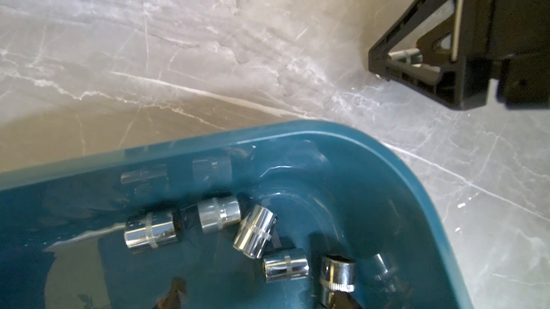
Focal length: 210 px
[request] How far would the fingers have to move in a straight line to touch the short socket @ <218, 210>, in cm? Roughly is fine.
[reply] Around 5 centimetres.
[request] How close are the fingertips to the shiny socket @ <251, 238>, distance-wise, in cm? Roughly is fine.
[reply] Around 3 centimetres.
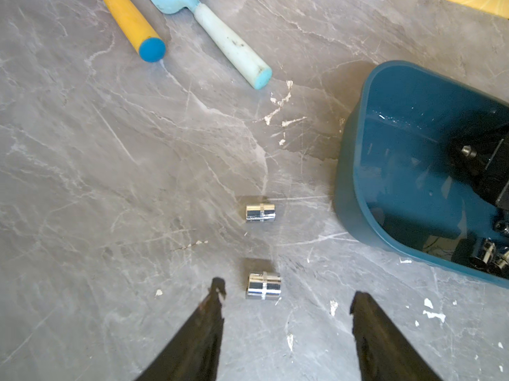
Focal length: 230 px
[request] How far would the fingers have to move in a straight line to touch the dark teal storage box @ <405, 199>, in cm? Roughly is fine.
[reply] Around 19 centimetres.
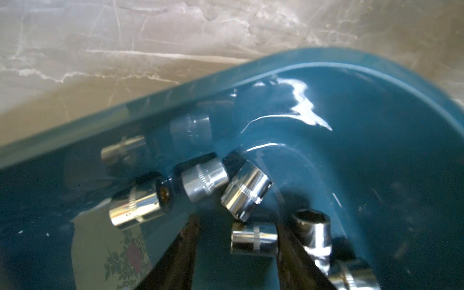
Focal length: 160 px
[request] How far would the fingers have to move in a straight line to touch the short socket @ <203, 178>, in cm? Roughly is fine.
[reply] Around 4 centimetres.
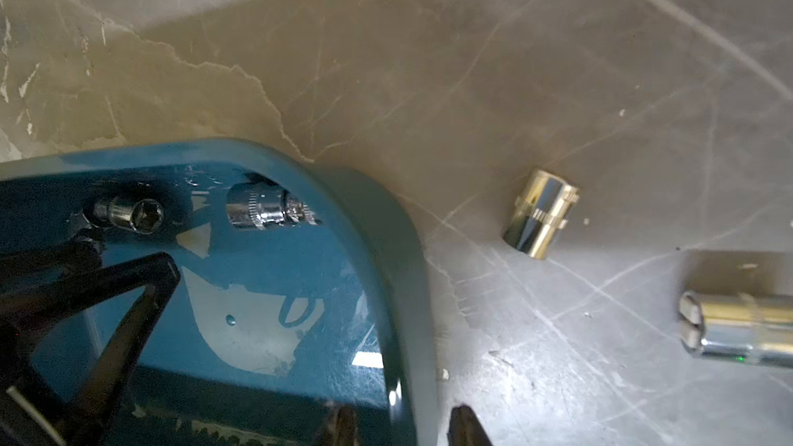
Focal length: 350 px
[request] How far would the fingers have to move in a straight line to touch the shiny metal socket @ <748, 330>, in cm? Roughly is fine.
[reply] Around 10 centimetres.
